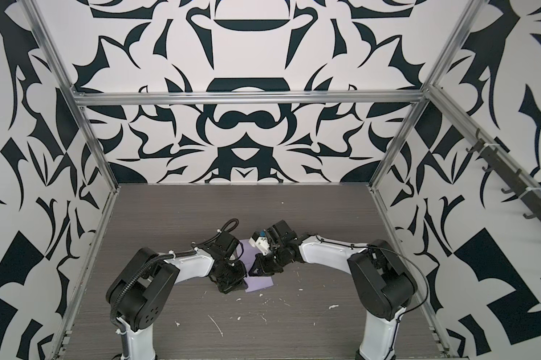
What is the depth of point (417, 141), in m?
1.013
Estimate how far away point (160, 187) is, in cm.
127.7
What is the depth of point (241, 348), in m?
0.811
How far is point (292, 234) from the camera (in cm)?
80.5
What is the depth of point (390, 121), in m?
1.047
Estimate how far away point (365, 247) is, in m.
0.563
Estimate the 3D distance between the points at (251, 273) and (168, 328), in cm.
31.0
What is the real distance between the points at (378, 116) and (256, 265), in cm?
72.7
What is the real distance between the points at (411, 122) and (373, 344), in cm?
83.1
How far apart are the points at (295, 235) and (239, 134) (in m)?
0.503
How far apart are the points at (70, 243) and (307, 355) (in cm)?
86.1
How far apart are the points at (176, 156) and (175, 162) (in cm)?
3.2
